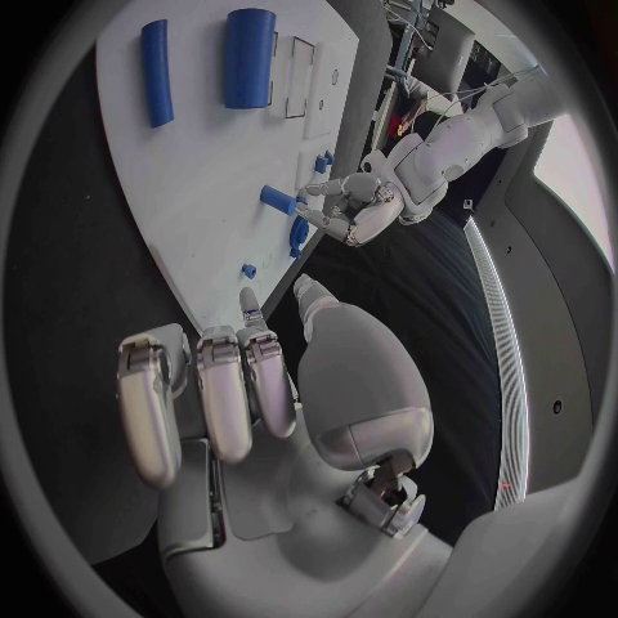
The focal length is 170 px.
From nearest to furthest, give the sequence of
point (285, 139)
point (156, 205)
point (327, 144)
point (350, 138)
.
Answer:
1. point (156, 205)
2. point (285, 139)
3. point (327, 144)
4. point (350, 138)

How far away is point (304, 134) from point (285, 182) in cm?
6.6

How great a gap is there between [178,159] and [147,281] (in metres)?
0.078

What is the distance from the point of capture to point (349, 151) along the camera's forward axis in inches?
18.05

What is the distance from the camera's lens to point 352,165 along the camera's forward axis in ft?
1.830

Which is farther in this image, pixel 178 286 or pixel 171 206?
pixel 178 286

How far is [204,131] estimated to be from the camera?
0.291 feet

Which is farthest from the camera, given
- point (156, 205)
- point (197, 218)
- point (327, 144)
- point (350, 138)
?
point (350, 138)

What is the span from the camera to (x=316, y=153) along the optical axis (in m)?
0.253

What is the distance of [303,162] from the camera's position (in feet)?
0.751

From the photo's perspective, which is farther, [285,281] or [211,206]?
[285,281]

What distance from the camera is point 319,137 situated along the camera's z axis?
0.784 ft

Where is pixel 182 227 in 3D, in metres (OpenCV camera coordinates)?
(-0.087, -0.047, 0.102)

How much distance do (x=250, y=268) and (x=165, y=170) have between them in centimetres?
12.1

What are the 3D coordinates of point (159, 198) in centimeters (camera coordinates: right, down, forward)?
(-9.6, -5.8, 8.3)

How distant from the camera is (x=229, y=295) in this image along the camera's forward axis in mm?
192

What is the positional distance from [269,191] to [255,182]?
17 mm

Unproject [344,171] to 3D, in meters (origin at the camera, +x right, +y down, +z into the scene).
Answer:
(0.134, -0.360, 0.500)

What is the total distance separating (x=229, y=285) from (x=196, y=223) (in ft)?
0.257

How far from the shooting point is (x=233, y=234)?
0.159 m

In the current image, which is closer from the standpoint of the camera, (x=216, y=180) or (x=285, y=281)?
(x=216, y=180)

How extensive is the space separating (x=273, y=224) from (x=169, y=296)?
15.2 centimetres

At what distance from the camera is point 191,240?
11.4 centimetres
